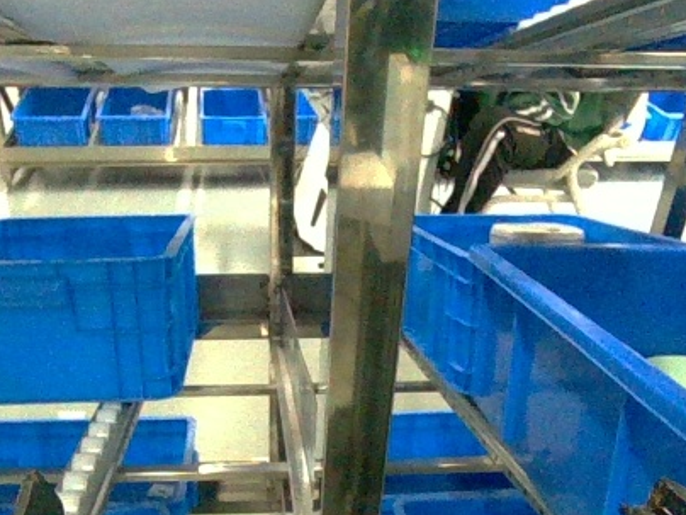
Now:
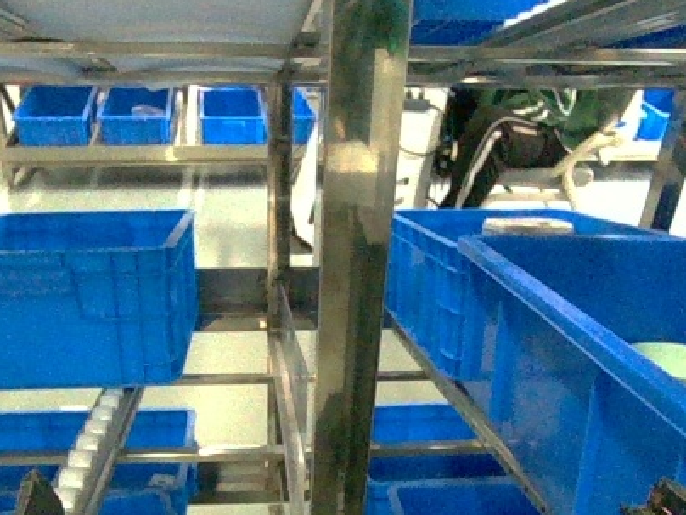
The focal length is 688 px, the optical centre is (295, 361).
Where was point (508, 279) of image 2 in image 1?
[520, 290]
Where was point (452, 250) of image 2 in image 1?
[463, 260]
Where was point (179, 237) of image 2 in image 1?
[179, 244]
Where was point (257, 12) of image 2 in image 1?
[263, 14]
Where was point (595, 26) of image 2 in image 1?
[616, 29]
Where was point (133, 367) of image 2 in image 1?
[131, 382]
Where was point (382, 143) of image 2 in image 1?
[401, 156]
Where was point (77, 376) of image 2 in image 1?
[73, 391]
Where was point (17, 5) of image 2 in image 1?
[10, 7]
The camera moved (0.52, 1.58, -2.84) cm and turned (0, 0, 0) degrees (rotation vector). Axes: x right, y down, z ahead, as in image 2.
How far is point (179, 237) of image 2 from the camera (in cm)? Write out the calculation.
Match in image 1: (179, 244)
Lens distortion: small
With the camera's turn undone = (179, 244) rotated by (0, 0, 0) degrees = (179, 244)
Parallax in y = 244 - 237 = 7 px, too small to triangulate
Depth by eye ≈ 84.0 cm
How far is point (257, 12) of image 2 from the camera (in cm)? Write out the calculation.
Match in image 1: (263, 14)
Lens distortion: small
With the camera's turn undone = (263, 14) rotated by (0, 0, 0) degrees = (263, 14)
Parallax in x = 263 - 257 = 6 px, too small to triangulate
Depth by eye ≈ 43.2 cm
